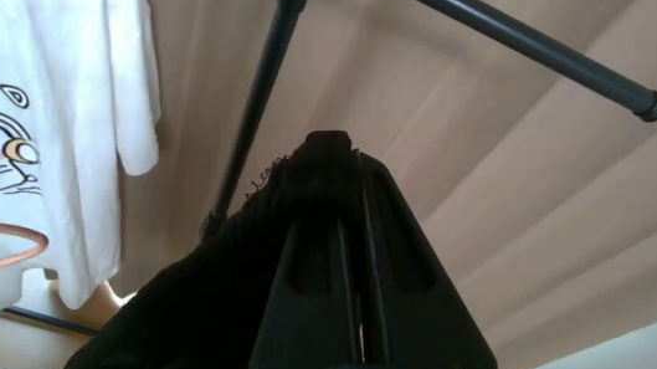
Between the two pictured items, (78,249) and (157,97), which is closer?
(157,97)

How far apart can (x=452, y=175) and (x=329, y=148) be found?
1.991ft

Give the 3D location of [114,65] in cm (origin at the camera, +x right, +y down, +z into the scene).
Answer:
(-27.9, -15.6, 51.8)

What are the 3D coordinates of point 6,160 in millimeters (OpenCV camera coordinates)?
(-477, -35, 578)

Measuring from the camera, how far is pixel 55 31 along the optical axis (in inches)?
17.56

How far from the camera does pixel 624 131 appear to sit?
1.919ft

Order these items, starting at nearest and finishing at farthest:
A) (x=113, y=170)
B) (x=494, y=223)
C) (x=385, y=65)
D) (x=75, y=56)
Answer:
(x=75, y=56) → (x=385, y=65) → (x=113, y=170) → (x=494, y=223)

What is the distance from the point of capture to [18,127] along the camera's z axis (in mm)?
530

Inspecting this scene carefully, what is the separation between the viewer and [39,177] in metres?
0.623

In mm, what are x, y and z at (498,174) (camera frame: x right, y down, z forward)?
(277, -16, 667)

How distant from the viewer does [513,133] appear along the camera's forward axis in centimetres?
60.5

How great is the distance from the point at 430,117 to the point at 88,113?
0.489m

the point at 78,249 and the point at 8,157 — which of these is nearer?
the point at 8,157

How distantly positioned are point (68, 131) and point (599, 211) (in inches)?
33.63

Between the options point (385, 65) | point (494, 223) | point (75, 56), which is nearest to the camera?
point (75, 56)

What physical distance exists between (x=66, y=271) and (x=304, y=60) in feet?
2.001

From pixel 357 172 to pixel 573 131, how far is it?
60.2 centimetres

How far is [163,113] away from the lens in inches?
27.65

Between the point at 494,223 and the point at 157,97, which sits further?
the point at 494,223

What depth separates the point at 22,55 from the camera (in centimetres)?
44.6

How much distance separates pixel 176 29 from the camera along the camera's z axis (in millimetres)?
573

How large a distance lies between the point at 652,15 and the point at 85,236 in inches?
35.81

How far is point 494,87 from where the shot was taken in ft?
1.855
